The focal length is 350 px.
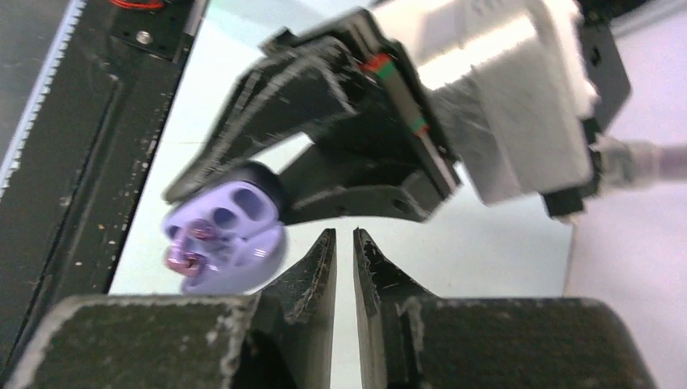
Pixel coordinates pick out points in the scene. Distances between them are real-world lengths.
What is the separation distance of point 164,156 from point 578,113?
44.7 centimetres

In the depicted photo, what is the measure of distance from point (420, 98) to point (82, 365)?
113 millimetres

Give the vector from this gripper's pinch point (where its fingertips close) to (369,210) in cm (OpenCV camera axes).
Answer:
(1.1, -1.1, 0.1)

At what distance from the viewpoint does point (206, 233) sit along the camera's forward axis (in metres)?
0.159

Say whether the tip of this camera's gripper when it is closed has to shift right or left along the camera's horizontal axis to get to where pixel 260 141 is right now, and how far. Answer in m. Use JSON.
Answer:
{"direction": "left", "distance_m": 0.034}

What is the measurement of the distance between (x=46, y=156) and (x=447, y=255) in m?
0.540

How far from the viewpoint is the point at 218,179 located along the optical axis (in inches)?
6.01

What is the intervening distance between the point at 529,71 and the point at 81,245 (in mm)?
469

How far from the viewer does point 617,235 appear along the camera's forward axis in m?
0.595

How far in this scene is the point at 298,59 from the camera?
0.364 feet

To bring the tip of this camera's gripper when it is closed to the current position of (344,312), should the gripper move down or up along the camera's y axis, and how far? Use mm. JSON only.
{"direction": "down", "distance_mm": 147}

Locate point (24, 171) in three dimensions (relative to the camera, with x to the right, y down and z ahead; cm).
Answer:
(-34.7, -2.6, 37.2)

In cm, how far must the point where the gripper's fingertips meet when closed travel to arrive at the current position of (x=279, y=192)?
3.6

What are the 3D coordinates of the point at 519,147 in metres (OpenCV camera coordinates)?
(0.036, -0.010, 0.072)

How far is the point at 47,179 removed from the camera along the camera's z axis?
37.8 centimetres

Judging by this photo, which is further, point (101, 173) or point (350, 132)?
point (101, 173)

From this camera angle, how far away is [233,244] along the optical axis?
0.161 metres

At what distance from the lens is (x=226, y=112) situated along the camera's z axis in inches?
7.09

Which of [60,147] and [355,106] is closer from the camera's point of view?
[355,106]

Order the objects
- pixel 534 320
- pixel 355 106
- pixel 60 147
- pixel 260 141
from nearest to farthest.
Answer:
pixel 534 320, pixel 355 106, pixel 260 141, pixel 60 147

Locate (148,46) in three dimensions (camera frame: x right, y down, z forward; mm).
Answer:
(-241, -182, 421)

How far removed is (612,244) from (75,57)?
835 millimetres

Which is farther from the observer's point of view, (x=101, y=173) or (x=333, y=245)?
(x=101, y=173)

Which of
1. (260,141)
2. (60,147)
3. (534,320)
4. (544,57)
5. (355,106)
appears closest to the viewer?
(534,320)

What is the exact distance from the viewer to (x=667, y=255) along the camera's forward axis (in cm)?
52.5

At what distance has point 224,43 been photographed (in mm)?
456

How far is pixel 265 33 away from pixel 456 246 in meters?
0.428
